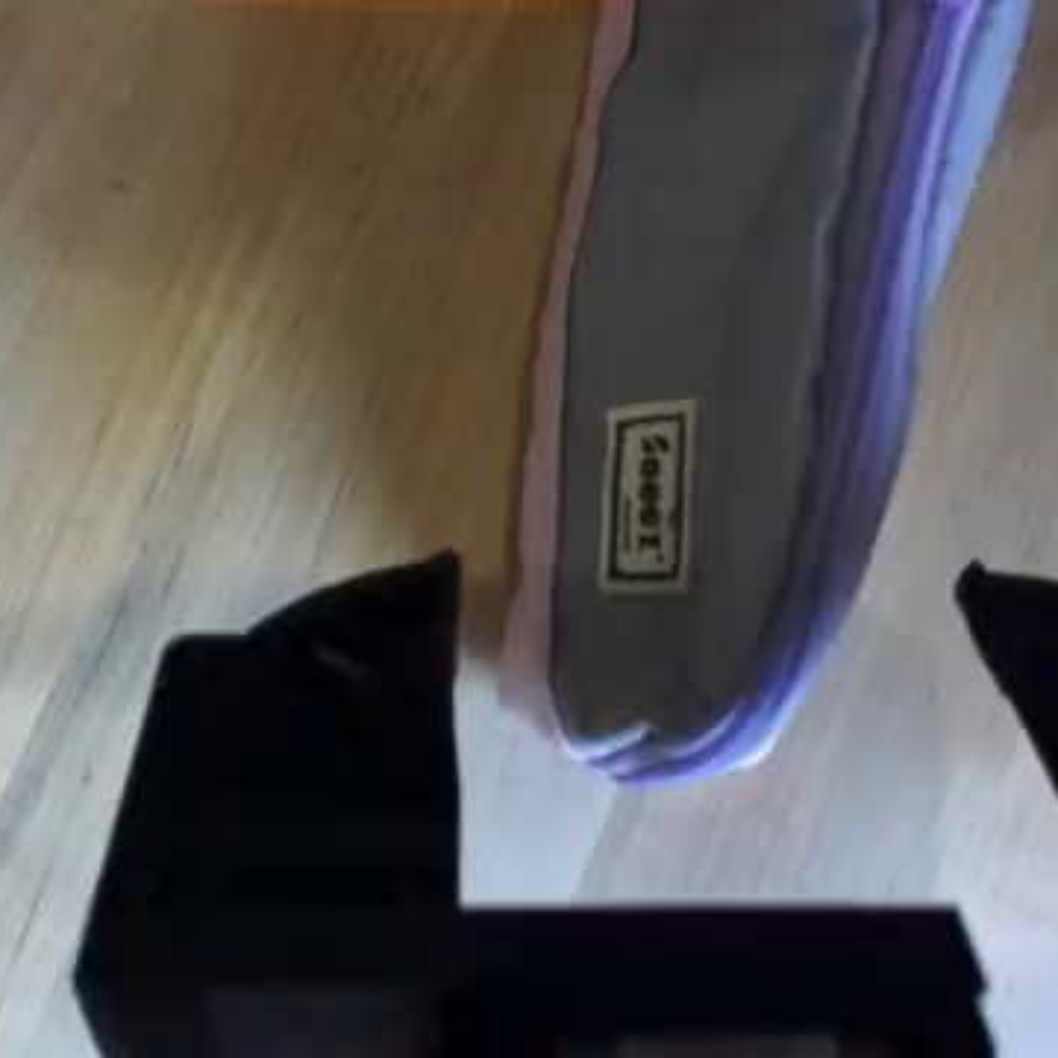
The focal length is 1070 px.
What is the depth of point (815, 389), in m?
0.180
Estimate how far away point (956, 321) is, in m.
0.287
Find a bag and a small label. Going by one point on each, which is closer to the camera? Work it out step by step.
Bag: at (774, 321), depth ≈ 19.1 cm
Small label: at (648, 427), depth ≈ 22.1 cm
Compare the depths: 19.1 < 22.1
Closer: bag
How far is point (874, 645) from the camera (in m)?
0.276
